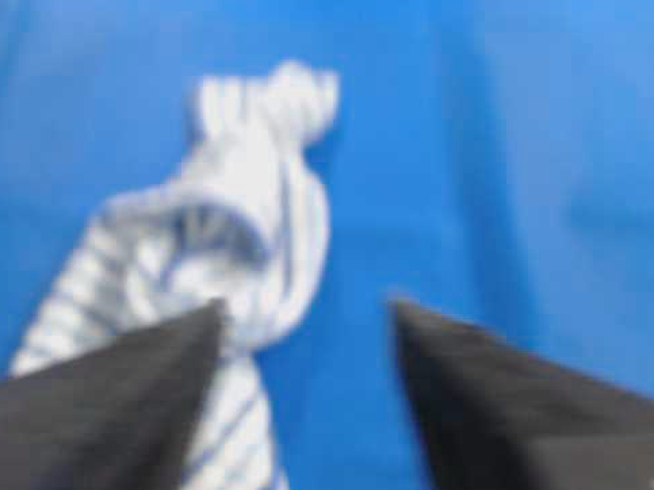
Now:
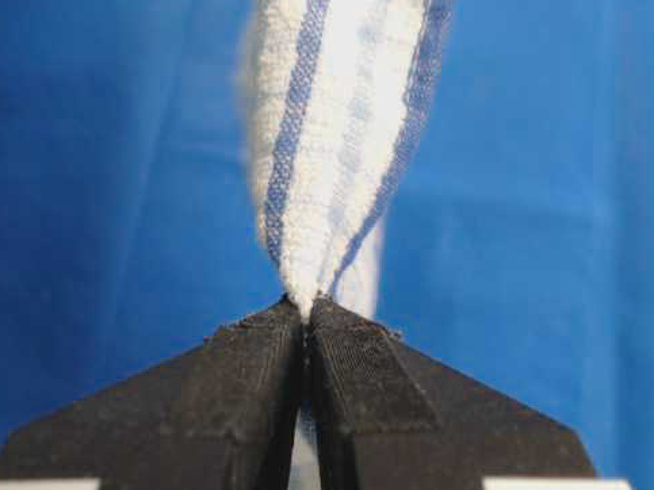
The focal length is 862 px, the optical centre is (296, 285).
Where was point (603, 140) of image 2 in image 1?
[443, 134]
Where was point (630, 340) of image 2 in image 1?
[500, 300]
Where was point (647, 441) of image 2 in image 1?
on the gripper
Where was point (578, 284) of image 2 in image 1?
[436, 256]
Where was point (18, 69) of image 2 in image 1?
out of view
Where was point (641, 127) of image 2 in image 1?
[480, 123]
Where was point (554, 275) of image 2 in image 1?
[408, 249]
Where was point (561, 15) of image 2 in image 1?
[388, 43]
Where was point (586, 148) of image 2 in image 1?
[428, 142]
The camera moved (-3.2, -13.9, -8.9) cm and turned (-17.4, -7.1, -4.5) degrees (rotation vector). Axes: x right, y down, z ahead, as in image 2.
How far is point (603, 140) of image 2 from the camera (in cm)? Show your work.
In image 1: (443, 134)
Lens distortion: small
Without the rotation = (443, 134) rotated by (17.4, 7.1, 4.5) degrees = (604, -152)
Parallax in y = -152 - 140 = -292 px
Pixels from centre = -152 - 285 = -437 px
Depth = (focal length * move down - pixels from centre * move ahead) / parallax = (862 * (-13.9) - (-437) * (-8.9)) / (-292) = (-11981.8 - 3889.3) / (-292) = -15871.1 / (-292) = 54.4 cm
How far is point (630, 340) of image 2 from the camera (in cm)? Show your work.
In image 1: (500, 300)
Lens distortion: small
Without the rotation = (500, 300) rotated by (17.4, 7.1, 4.5) degrees = (637, 49)
Parallax in y = 49 - 340 = -291 px
Pixels from centre = 49 - 285 = -236 px
Depth = (focal length * move down - pixels from centre * move ahead) / parallax = (862 * (-13.9) - (-236) * (-8.9)) / (-291) = (-11981.8 - 2100.4) / (-291) = -14082.2 / (-291) = 48.4 cm
